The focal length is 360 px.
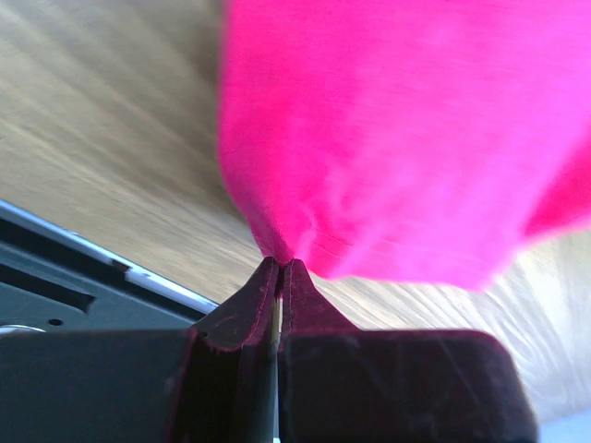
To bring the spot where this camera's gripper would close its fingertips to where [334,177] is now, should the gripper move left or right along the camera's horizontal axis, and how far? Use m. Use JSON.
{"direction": "right", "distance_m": 0.020}

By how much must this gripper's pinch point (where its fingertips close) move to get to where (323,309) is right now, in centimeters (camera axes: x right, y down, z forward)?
(1.2, 0.5, -5.8)

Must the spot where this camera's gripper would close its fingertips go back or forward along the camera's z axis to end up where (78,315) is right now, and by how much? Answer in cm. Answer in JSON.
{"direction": "forward", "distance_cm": 2.7}

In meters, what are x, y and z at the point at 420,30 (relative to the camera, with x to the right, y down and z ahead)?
(0.036, -0.058, 0.106)

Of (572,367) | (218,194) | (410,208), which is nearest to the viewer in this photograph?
(218,194)

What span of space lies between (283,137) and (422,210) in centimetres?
7.5

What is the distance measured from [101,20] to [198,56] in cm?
2.4

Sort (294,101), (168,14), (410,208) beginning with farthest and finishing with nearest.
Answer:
(410,208) → (294,101) → (168,14)

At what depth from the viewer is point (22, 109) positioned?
4.02 inches

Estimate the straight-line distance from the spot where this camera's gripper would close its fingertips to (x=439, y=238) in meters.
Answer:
0.08

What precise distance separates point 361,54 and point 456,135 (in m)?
0.05

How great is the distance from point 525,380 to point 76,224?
0.46 meters

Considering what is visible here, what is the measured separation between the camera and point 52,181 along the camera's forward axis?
4.75 inches

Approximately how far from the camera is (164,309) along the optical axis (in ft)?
0.62

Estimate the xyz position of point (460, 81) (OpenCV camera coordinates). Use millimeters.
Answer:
(54, -48, 120)

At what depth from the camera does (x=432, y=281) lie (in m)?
0.20

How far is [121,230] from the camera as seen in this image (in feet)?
0.47

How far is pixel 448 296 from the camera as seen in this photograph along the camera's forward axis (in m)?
0.23

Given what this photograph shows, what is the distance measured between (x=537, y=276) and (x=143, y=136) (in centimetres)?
23.7

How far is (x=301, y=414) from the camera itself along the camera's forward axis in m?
0.03

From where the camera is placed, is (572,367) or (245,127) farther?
(572,367)

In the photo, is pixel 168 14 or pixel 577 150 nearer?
pixel 168 14

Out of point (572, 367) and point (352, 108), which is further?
point (572, 367)

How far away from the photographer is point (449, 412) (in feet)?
0.10

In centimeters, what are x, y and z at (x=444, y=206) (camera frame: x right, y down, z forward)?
(6.5, -0.9, 16.0)

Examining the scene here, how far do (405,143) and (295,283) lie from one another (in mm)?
67

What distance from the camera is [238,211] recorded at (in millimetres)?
146
